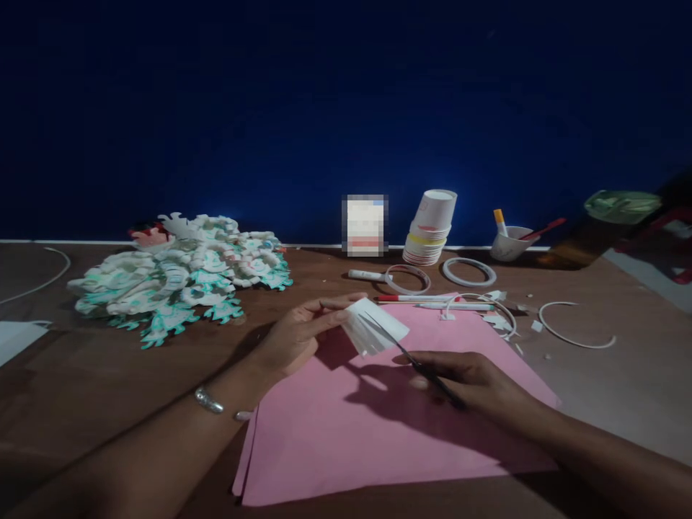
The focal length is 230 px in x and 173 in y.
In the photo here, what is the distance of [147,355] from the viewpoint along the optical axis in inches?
12.62

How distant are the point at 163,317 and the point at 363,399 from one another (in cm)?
31.6

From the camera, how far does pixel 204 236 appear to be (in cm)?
41.1

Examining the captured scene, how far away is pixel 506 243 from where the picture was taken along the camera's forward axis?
43.7 centimetres

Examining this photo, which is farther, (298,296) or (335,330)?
(298,296)

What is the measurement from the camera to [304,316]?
0.28m

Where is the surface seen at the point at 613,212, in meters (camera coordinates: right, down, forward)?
(0.407, -0.096, 0.338)

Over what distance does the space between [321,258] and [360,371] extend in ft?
0.95

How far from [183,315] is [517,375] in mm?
468

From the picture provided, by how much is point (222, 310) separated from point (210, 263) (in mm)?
103

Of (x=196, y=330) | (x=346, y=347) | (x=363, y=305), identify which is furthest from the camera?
(x=196, y=330)

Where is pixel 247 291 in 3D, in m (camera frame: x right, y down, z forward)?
(-0.176, 0.076, 0.419)

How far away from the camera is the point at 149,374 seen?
295 mm

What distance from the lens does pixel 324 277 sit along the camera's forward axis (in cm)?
44.3

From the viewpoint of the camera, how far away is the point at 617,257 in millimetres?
1463

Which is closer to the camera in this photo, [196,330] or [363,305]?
[363,305]

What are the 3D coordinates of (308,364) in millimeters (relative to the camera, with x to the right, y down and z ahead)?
(-48, 181, 297)

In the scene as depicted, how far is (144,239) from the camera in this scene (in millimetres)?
359

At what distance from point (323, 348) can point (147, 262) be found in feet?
1.05

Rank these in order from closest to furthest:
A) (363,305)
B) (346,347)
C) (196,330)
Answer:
1. (363,305)
2. (346,347)
3. (196,330)

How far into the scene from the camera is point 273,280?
426 mm

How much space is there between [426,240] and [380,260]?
0.11 m
